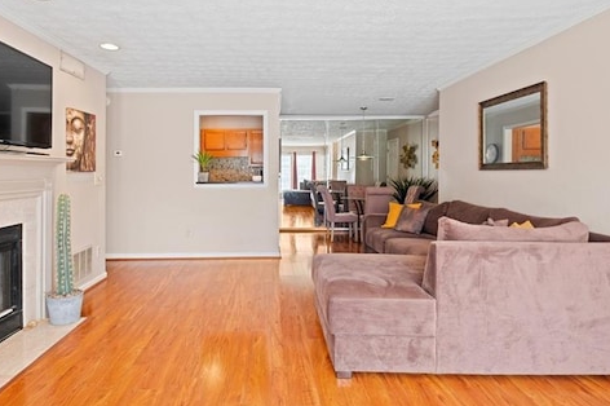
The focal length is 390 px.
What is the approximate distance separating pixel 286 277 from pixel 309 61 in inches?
97.3

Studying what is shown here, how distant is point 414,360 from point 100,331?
231 centimetres

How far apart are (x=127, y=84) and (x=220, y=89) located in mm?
1248

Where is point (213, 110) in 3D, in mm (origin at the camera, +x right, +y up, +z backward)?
(-1297, 1314, -5361)

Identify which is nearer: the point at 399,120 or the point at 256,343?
the point at 256,343

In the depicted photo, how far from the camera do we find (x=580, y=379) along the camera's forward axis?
8.58ft

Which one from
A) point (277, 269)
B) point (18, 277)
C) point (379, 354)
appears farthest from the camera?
point (277, 269)

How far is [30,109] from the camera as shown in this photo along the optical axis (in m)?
2.73

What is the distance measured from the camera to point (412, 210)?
5399 mm

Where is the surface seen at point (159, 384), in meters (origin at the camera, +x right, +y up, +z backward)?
(-0.86, -1.06, -2.31)

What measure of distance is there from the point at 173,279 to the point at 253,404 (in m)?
2.60

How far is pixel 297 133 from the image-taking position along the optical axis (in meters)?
9.98

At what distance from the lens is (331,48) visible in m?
3.70

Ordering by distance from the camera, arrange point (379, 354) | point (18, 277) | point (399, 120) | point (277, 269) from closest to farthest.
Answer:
1. point (379, 354)
2. point (18, 277)
3. point (277, 269)
4. point (399, 120)

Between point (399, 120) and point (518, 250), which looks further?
point (399, 120)

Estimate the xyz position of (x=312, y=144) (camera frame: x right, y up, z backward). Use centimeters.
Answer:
(18, 174, -1136)

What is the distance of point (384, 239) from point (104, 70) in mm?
3953

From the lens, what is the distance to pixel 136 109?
525 cm

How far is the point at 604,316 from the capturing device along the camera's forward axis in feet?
8.23

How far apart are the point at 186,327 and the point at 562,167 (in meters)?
3.34

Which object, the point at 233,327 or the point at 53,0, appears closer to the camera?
the point at 53,0

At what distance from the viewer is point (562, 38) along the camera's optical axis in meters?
3.33

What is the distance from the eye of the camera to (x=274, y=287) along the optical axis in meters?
4.25
